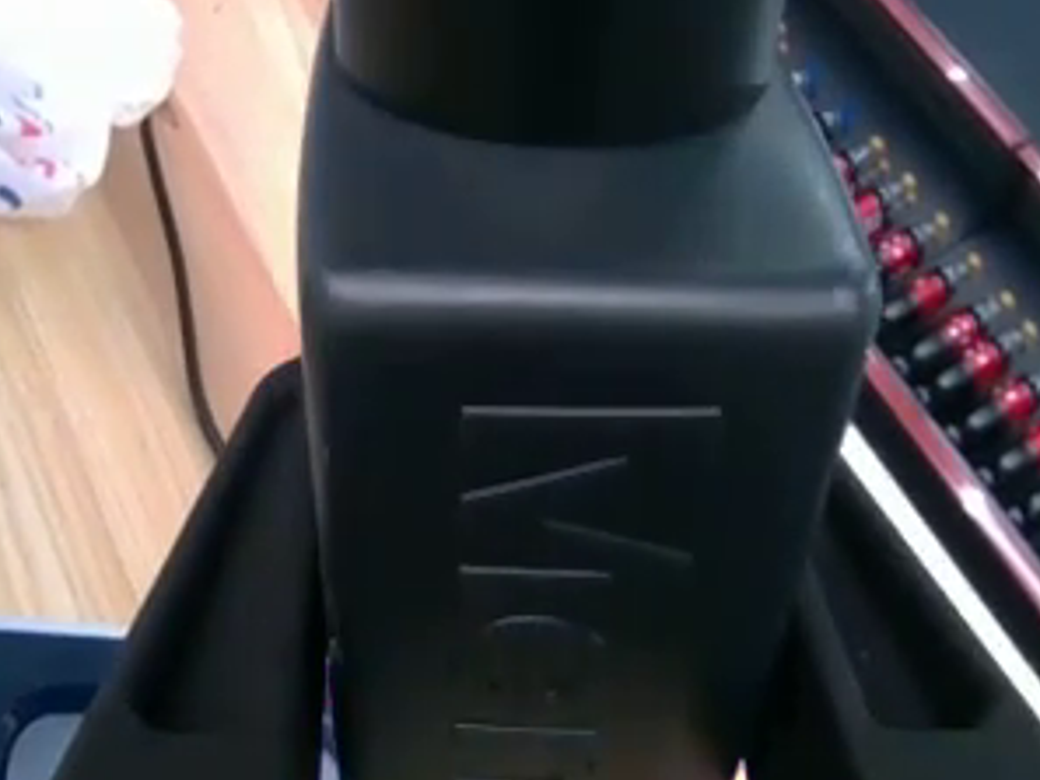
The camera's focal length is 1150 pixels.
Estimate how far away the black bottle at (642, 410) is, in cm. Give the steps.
Actual size ≈ 3.3 cm
Edge pixels: (311, 407), (847, 413)
Size in pixels = √((847 - 311)² + (413 - 407)²) = 536 px
Distance from the camera = focal length × actual size / size in pixels = 1150 × 3.3 / 536 = 7.1 cm
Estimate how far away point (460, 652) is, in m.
0.086
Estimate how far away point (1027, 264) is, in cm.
179.2
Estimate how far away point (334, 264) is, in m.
0.068
